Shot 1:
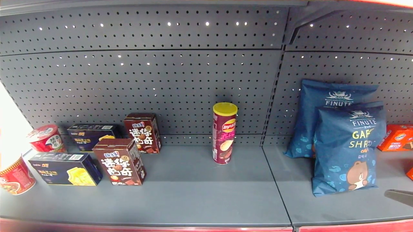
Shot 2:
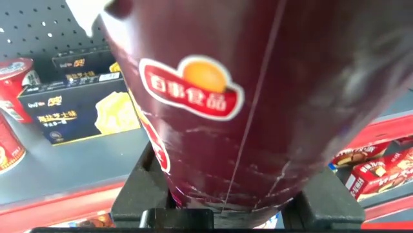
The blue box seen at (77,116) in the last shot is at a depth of 0.344 m.
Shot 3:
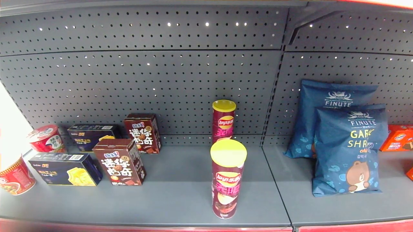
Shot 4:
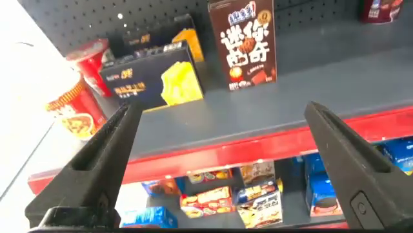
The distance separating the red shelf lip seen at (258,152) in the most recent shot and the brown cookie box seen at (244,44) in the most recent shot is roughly 0.167 m.
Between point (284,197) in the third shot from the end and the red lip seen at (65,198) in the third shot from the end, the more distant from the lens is the red lip seen at (65,198) in the third shot from the end.
